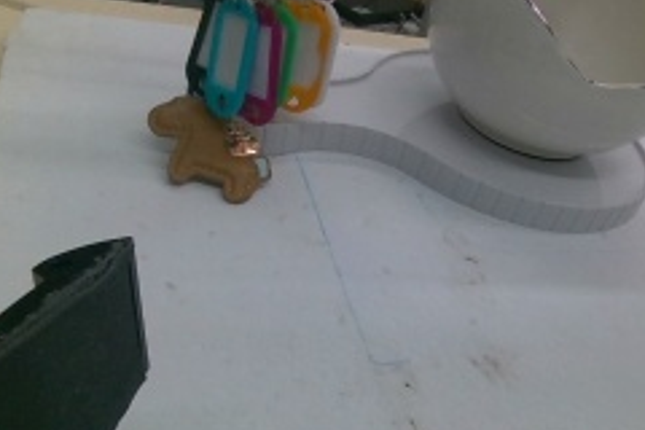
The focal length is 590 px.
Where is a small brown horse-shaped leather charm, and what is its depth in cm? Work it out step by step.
Pixel: (202, 159)
Edge pixels: (154, 108), (247, 198)
Apparent size = √((247 - 154)² + (198 - 108)²) = 129 px
True size ≈ 5.7 cm
Distance = focal length × true size / apparent size = 590 × 5.7 / 129 = 26.1 cm
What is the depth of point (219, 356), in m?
0.18
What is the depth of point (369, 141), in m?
0.29
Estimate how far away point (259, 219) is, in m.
0.23
